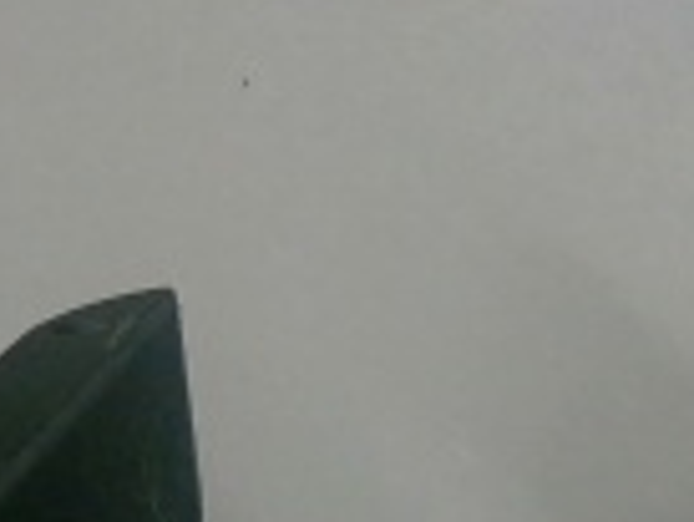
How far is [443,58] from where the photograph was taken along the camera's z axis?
0.181m

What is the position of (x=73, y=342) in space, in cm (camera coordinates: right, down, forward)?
(-2.2, 0.7, 9.7)

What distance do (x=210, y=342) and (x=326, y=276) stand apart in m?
0.021

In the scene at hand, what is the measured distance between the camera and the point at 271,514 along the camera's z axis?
0.154 meters

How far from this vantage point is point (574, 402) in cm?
14.3

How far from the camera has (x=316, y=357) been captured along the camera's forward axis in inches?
6.44

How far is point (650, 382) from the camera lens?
0.460 feet

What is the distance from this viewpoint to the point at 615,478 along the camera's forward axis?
0.136m

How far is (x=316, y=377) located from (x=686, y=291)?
54 mm

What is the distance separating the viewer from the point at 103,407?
8.8 centimetres

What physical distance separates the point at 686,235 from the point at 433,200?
0.129ft

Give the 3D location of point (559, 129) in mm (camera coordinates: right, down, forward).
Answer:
(32, -20, 166)

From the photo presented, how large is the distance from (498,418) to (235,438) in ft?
0.131

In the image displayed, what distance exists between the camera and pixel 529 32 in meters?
0.177

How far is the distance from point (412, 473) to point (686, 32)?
0.257 feet

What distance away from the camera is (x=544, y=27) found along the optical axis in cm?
17.6

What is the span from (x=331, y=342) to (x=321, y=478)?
0.069ft

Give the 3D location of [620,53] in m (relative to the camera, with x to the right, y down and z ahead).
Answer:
(0.042, -0.032, 0.168)
